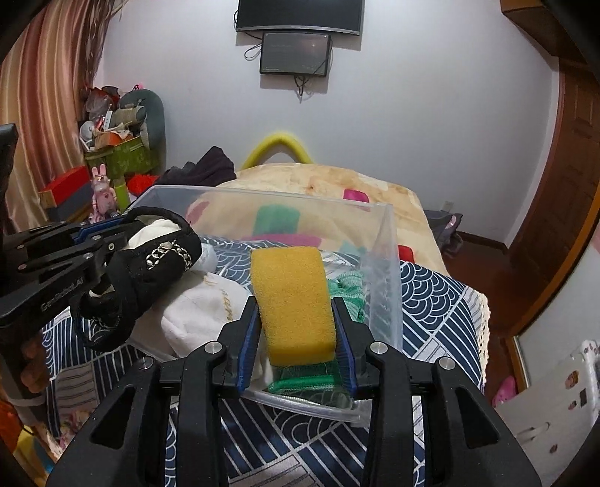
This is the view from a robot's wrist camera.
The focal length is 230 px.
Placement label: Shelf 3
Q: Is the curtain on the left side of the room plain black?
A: No, the curtain has stripes in warm tones.
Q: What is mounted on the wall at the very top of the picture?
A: A flat black screen
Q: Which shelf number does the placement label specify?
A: Shelf 3
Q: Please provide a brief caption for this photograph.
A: Gripper holding a sponge above a clear bin
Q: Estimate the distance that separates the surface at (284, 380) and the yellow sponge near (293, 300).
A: They're about 4.4 cm apart.
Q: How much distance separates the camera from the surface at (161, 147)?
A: 144.7 cm, roughly.
